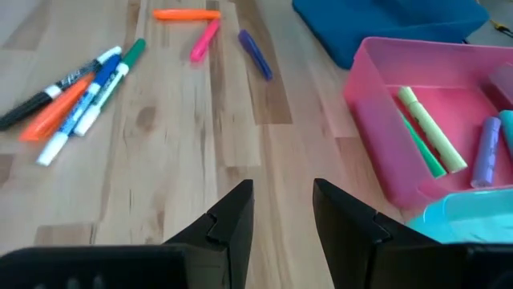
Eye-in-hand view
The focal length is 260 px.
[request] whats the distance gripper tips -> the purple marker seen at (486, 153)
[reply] 313 mm
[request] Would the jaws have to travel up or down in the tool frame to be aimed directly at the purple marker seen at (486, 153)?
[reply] Down
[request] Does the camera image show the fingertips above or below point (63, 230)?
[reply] Above
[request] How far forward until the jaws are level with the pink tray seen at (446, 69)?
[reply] 266 mm
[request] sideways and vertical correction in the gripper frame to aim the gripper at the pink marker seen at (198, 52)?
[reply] 87 mm to the left, 49 mm up
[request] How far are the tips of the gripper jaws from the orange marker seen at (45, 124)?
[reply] 233 mm
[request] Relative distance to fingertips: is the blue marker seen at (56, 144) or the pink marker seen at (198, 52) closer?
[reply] The blue marker
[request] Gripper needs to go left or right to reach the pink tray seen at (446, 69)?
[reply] Right
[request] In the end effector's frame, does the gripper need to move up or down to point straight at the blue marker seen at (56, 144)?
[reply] Down
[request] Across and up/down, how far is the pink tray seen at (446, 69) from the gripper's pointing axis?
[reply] 238 mm to the right, 28 mm up
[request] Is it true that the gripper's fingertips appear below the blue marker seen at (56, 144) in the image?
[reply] Yes
